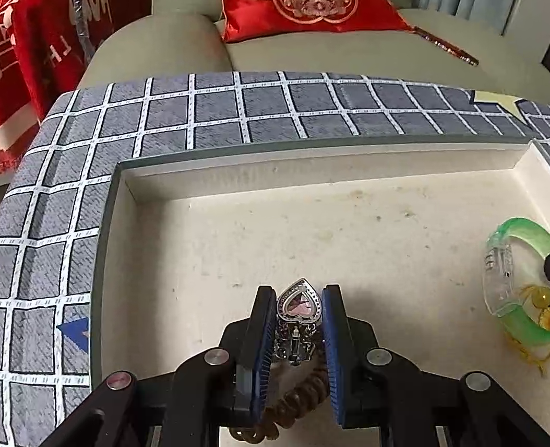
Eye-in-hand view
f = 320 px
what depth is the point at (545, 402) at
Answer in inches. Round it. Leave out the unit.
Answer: 4
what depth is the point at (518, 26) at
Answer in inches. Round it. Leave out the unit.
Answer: 25
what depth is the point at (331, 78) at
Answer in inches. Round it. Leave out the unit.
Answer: 10
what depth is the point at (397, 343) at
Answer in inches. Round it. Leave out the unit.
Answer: 5
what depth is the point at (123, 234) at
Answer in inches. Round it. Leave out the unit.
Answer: 6
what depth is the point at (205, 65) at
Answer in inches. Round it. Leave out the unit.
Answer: 17
